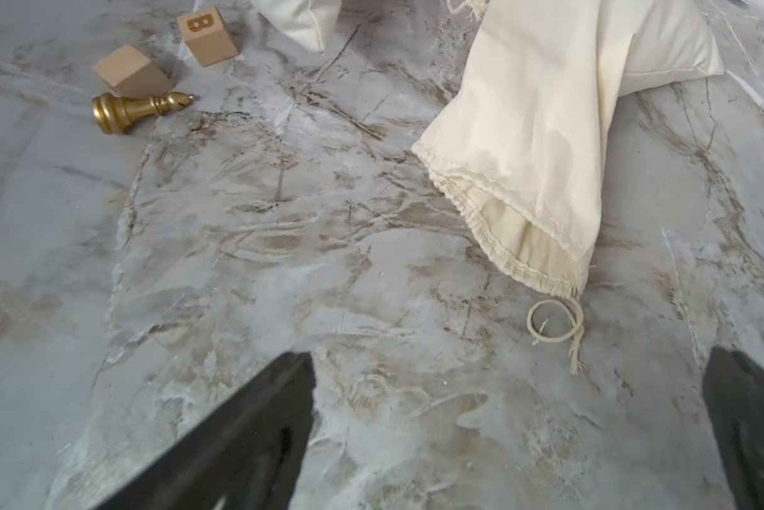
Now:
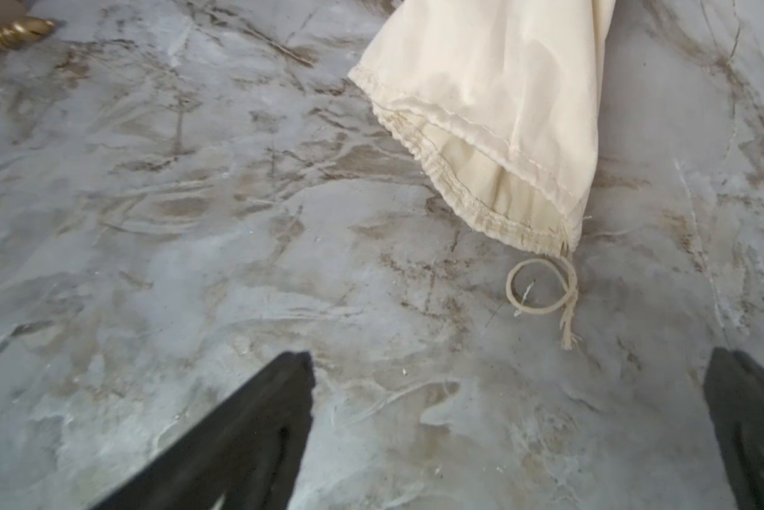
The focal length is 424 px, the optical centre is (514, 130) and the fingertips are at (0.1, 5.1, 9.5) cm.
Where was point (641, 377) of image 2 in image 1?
[633, 402]
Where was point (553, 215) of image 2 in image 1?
[565, 263]
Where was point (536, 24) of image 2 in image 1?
[556, 118]
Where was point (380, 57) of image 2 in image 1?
[437, 136]
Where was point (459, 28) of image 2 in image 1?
[500, 118]
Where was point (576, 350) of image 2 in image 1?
[581, 375]
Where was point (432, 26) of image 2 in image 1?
[480, 116]
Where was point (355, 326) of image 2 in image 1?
[408, 344]
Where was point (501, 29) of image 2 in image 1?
[530, 120]
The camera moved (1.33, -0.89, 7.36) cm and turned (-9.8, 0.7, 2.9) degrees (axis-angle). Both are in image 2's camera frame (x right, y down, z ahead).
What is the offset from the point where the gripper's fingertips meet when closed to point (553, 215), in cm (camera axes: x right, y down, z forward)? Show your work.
Same point in image 1: (565, 263)
Lens distortion: small, but non-square pixels can throw off triangulation
Depth by eye ≈ 23.0 cm
Right of the camera ≈ 2.1 cm
Down from the camera ≈ 4.3 cm
From the fingertips = (right, down, depth) - fingertips = (2.1, 4.3, 23.0) - (0.1, 5.1, 9.5) = (2.0, -0.8, 13.5) cm
Would closing now pinch that exact spot? no
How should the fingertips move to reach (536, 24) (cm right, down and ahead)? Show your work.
Same point in image 1: (556, 118)
Lens distortion: small, but non-square pixels can throw off triangulation
Depth by eye ≈ 20.9 cm
Right of the camera ≈ 1.1 cm
Down from the camera ≈ -4.9 cm
From the fingertips = (right, down, depth) - fingertips = (1.1, -4.9, 20.9) - (0.1, 5.1, 9.5) = (1.0, -10.0, 11.4) cm
Would closing now pinch that exact spot? no
